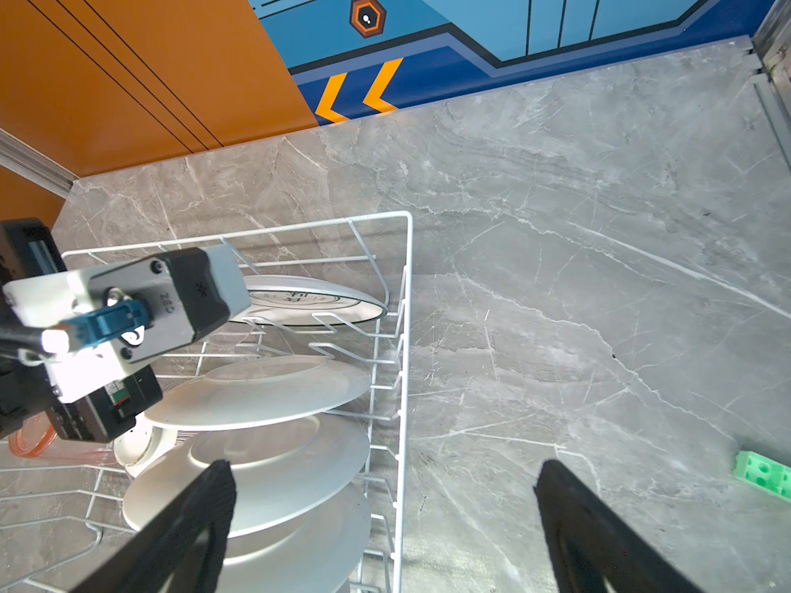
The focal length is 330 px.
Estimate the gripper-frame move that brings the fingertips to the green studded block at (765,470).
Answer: 0.269m right / 0.129m down / 0.092m forward
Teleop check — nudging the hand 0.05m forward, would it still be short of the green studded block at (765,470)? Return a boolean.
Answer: True
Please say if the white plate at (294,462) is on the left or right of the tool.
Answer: Left
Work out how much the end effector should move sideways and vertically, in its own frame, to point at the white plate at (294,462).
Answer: 0.065m left / 0.121m down
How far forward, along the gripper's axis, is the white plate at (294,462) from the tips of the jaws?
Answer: 0.096m
